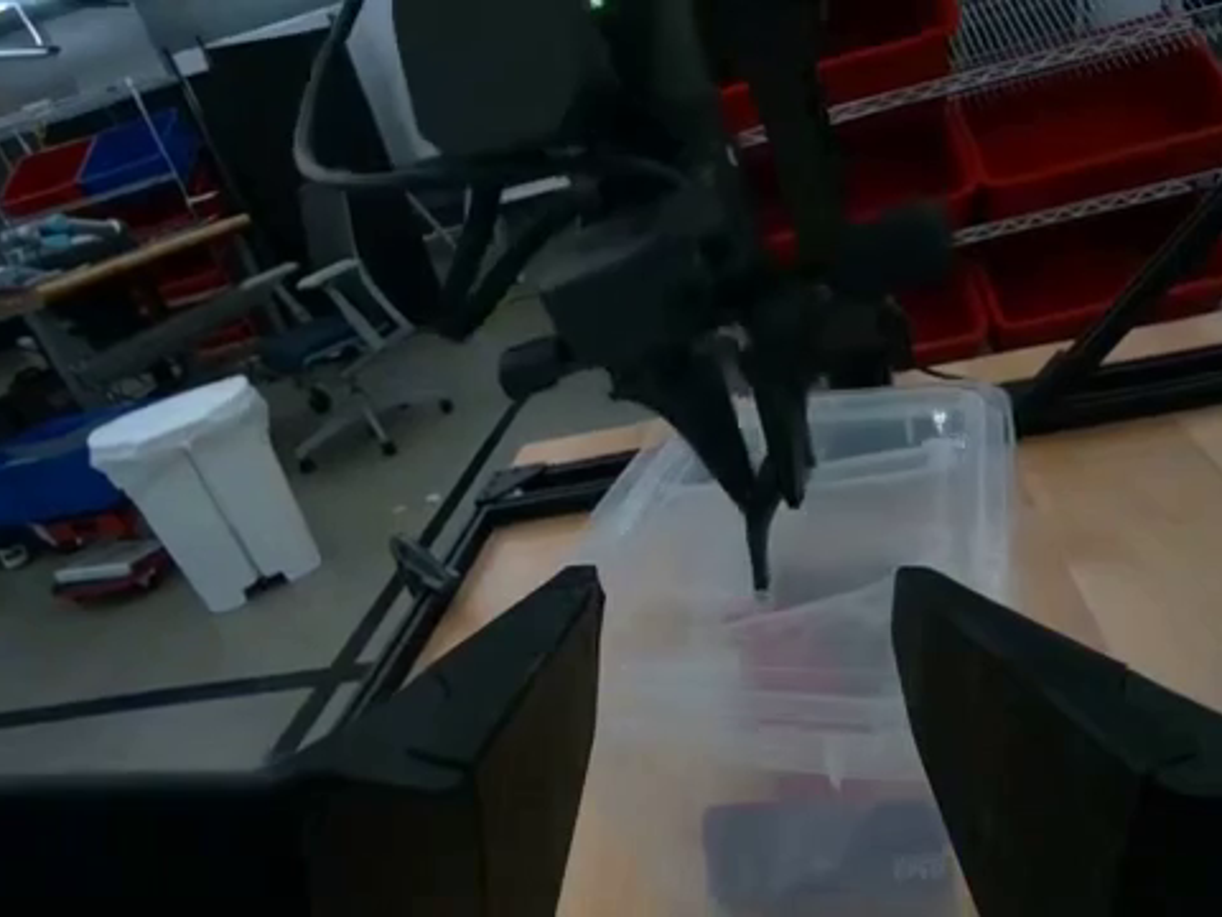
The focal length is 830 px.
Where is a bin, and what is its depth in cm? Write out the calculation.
Pixel: (187, 457)
Opposite edges: (164, 401), (249, 586)
Apparent size = √((249 − 164)² + (586 − 401)²) = 204 px
Physical size ≈ 59.2 cm
Distance from the camera = focal length × physical size ÷ apparent size = 830 × 59.2 ÷ 204 = 240.9 cm
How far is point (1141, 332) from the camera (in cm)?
78.4
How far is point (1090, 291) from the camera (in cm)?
189.2
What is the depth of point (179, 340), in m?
3.279
